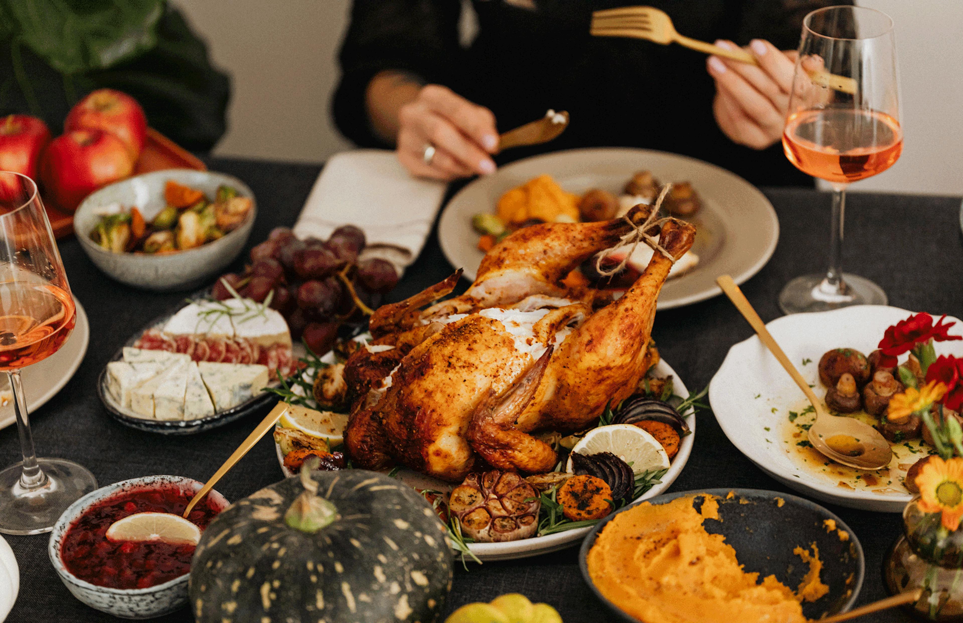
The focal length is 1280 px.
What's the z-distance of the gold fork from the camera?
114.2 cm.
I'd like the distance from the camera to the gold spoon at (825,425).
89.5 cm.
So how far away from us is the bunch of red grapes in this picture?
104.1 cm.
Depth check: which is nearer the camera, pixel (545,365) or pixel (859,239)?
Pixel (545,365).
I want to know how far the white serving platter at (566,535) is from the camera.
81.5 cm.
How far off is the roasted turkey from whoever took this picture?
87.4 cm.
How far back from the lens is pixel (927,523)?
74.4 cm.
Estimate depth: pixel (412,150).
127.8 cm.
